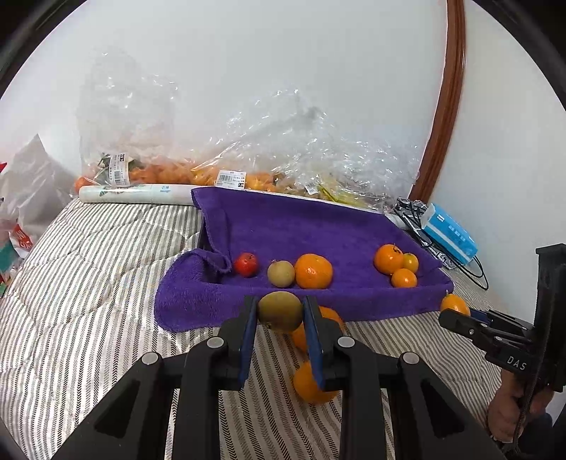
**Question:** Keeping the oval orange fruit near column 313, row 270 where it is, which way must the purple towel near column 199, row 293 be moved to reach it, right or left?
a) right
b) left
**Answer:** a)

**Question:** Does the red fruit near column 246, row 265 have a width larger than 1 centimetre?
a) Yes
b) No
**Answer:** a)

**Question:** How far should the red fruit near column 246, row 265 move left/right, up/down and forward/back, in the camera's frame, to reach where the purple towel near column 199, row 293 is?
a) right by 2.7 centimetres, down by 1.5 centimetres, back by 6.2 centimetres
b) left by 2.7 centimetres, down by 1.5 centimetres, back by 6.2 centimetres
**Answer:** b)

